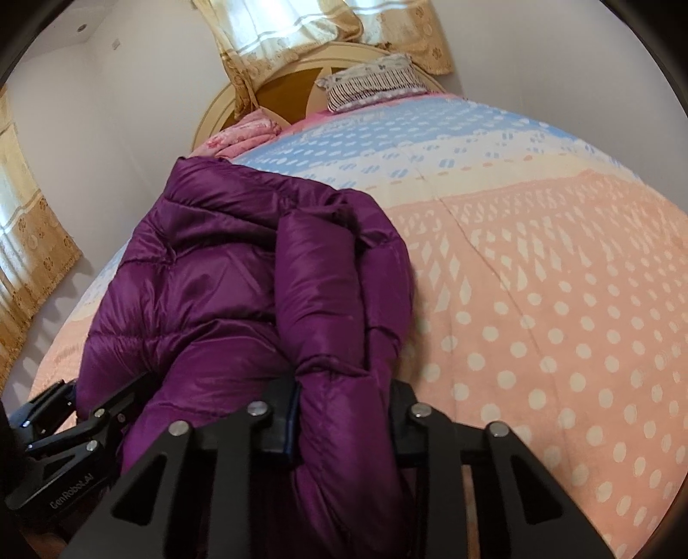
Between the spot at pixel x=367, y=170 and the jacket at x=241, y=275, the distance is 295 millimetres.
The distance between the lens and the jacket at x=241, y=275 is 131 millimetres.
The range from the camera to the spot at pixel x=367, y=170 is 353 millimetres.
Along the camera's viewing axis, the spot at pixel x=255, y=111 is 1336 millimetres out.
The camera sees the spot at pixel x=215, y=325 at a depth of 119 millimetres.
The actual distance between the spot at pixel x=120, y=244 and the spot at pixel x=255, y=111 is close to 1393 millimetres.
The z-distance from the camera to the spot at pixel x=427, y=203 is 237 millimetres.
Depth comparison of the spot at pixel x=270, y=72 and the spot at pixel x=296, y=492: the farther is the spot at pixel x=270, y=72.
